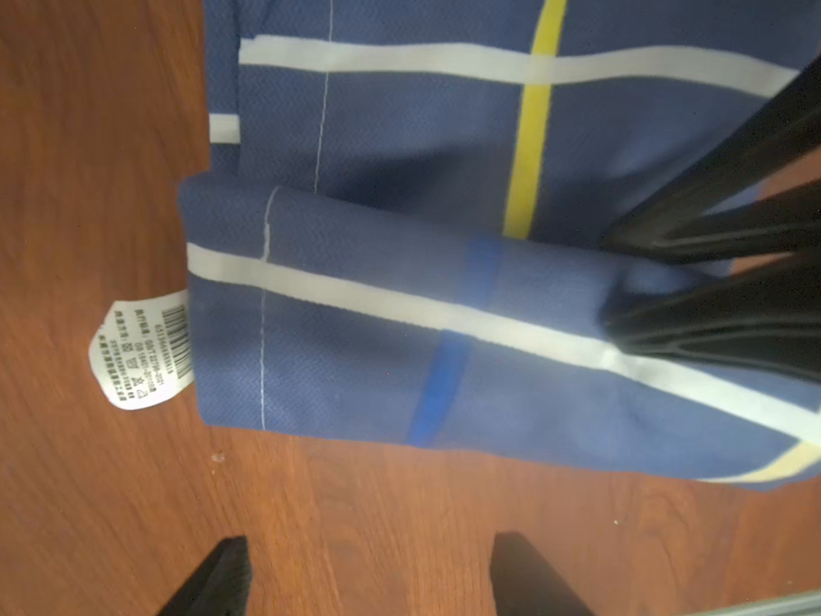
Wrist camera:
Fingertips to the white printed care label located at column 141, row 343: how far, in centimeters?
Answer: The fingertips are 12 centimeters from the white printed care label located at column 141, row 343.
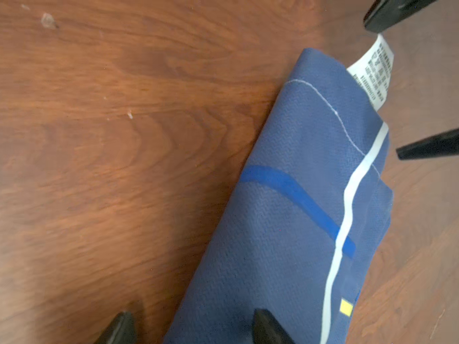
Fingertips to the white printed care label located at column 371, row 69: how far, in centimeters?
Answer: The fingertips are 23 centimeters from the white printed care label located at column 371, row 69.
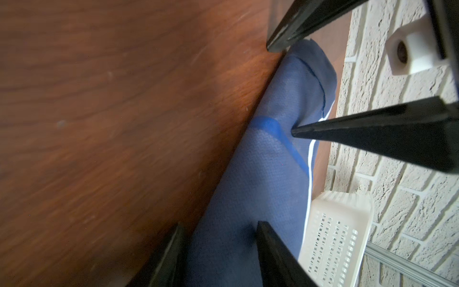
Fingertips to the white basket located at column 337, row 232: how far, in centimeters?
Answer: The fingertips are 35 centimeters from the white basket located at column 337, row 232.
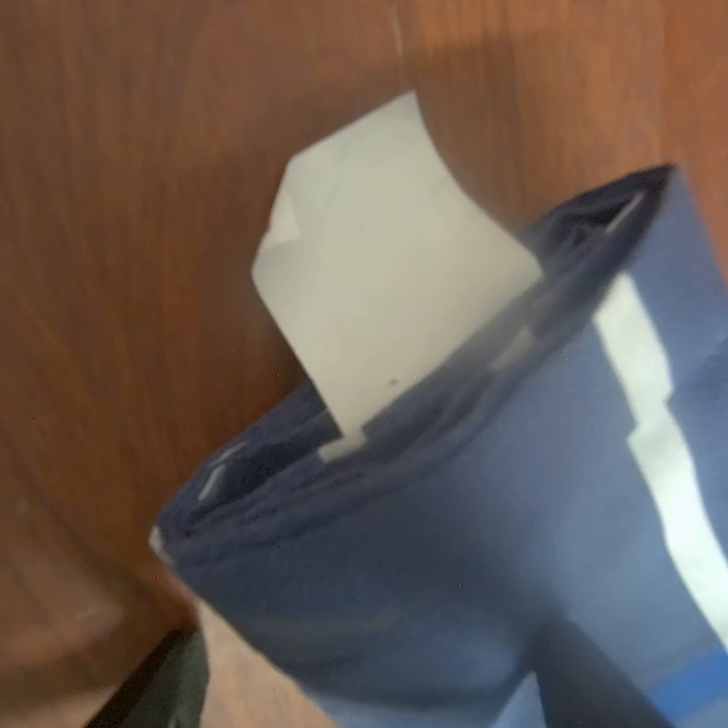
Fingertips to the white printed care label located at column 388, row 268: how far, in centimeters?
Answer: The fingertips are 6 centimeters from the white printed care label located at column 388, row 268.
